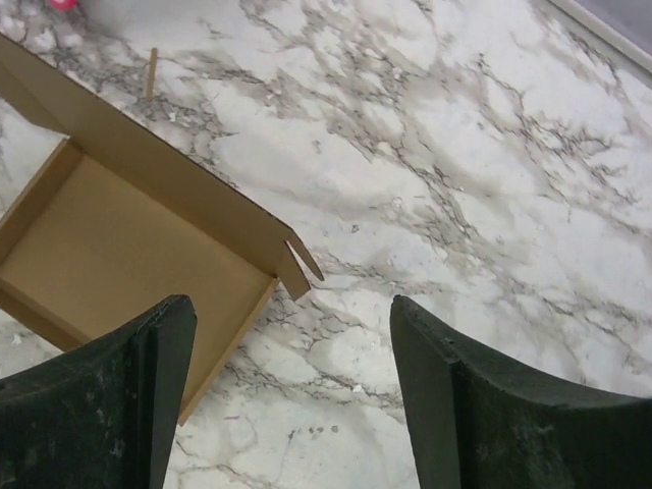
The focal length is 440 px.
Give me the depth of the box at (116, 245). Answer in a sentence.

The distance from the camera to the box at (116, 245) is 14.0 in.

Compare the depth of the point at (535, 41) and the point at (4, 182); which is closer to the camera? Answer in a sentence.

Between the point at (535, 41) and the point at (4, 182), the one more in the foreground is the point at (4, 182).

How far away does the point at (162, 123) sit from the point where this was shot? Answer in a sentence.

Looking through the camera, the point at (162, 123) is about 14.8 in away.

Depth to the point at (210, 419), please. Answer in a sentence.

The range from the camera to the point at (210, 419) is 13.8 in.

